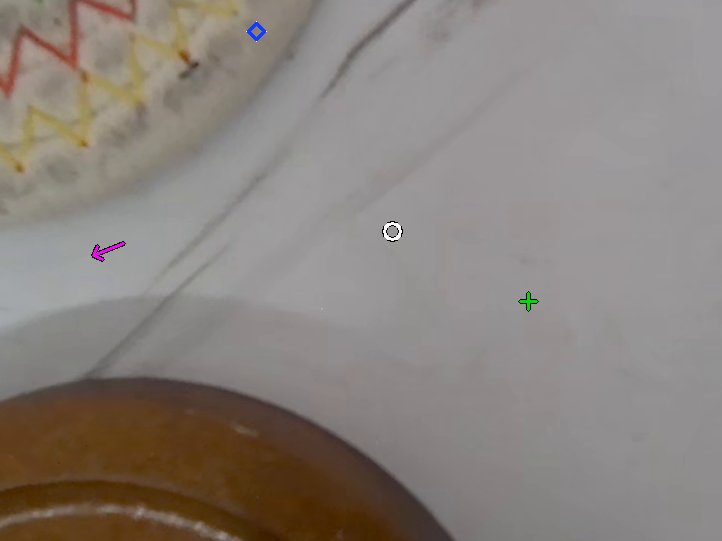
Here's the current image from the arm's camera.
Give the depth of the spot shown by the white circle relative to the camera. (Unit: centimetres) 9.7
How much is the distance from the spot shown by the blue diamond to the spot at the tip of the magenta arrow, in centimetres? 3.5
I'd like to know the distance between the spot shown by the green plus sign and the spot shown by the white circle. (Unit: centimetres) 1.9
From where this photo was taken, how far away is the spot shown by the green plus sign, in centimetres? 9.4
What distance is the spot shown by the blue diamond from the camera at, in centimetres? 9.5
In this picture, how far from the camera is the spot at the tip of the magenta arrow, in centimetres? 10.4
